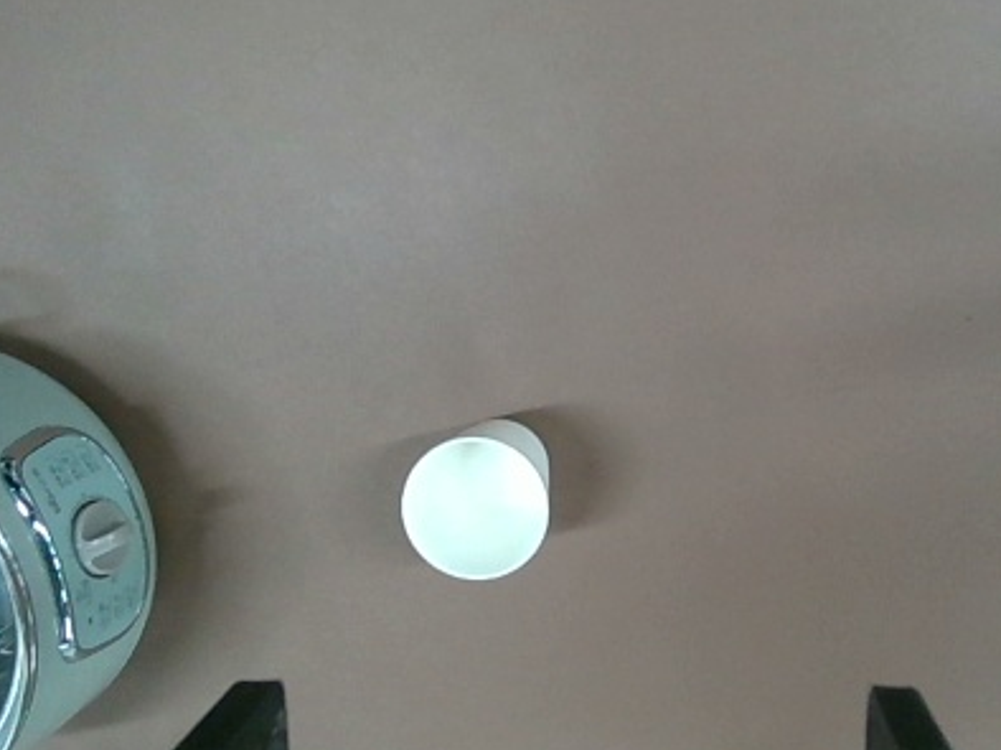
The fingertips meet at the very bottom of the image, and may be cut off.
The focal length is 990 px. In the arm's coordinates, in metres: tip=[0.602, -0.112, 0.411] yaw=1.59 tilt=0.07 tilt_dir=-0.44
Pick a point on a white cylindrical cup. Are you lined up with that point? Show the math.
White cylindrical cup: at (473, 502)
Where the gripper would land: (644, 363)
Error right in the picture: about -0.087 m
Error up in the picture: about -0.059 m
Picture right, in the arm's axes = (cos(yaw), sin(yaw)) = (cos(1.59), sin(1.59)) = (-0.019, 1.000)
Picture up, in the arm's axes = (-sin(yaw), cos(yaw)) = (-1.000, -0.019)
Move = error right * picture right + error up * picture up = -0.087 * (-0.019, 1.000) + (-0.059) * (-1.000, -0.019) = (0.061, -0.086) m
New position = tip + move = (0.602, -0.112) + (0.061, -0.086) = (0.663, -0.198) m
Distance to move = sqrt(0.061^2 + (-0.086)^2) = 0.105 m
Lined up (within 0.02 m)? 0.105 >= 0.02, so no
